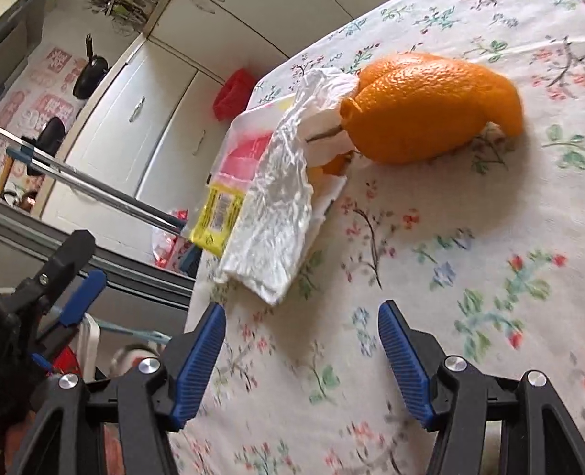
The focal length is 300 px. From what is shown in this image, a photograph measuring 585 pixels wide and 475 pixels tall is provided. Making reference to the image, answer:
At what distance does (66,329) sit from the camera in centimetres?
18.5

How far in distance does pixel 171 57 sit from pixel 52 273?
145.3 cm

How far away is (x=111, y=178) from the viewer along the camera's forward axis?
955mm

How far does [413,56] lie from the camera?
0.447 feet

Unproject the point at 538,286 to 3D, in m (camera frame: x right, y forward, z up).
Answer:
(0.093, 0.081, -0.019)

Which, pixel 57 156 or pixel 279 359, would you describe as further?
pixel 57 156

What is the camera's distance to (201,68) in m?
1.26

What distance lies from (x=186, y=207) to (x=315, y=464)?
1.18 m

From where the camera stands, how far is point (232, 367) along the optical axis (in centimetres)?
19.6

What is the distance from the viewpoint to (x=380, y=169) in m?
0.16

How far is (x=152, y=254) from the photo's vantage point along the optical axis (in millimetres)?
1052

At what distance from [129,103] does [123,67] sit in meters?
0.20

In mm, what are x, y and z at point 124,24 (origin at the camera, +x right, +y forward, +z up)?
(-1088, 1265, 1349)

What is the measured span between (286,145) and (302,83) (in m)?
0.04

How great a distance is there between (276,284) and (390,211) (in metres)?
0.07

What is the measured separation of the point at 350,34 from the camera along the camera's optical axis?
0.798 feet

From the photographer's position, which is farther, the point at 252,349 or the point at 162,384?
the point at 252,349

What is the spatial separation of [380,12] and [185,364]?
0.33 meters

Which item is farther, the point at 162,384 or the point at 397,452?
the point at 397,452

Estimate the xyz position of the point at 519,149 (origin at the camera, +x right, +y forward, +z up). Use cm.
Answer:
(10.5, 10.2, 4.1)

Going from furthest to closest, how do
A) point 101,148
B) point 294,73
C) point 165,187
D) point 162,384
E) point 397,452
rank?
1. point 165,187
2. point 101,148
3. point 294,73
4. point 397,452
5. point 162,384

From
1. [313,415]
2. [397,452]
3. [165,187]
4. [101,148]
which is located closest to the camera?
[397,452]

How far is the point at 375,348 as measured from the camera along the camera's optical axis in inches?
4.96
